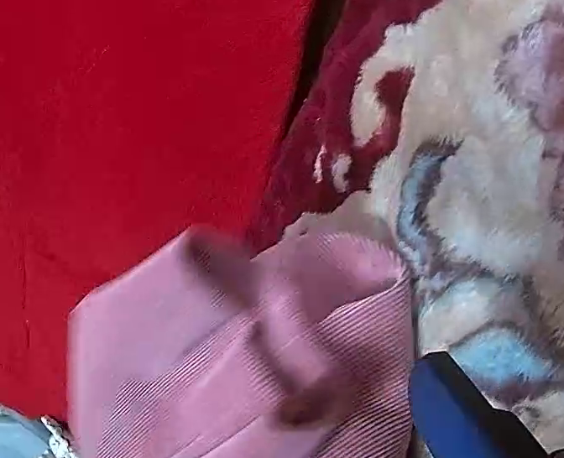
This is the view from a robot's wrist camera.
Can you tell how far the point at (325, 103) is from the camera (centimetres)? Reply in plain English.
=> From the viewpoint of this photo, the point at (325, 103) is 27.1 cm away.
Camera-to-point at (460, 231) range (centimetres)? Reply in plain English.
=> Seen from the camera, the point at (460, 231) lies at a depth of 16.1 cm.
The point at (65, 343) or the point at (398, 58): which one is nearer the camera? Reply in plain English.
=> Looking at the point at (65, 343) and the point at (398, 58), what sits nearer the lens is the point at (398, 58).
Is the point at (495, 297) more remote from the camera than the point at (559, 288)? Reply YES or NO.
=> YES
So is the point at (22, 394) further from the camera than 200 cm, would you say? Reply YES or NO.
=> NO
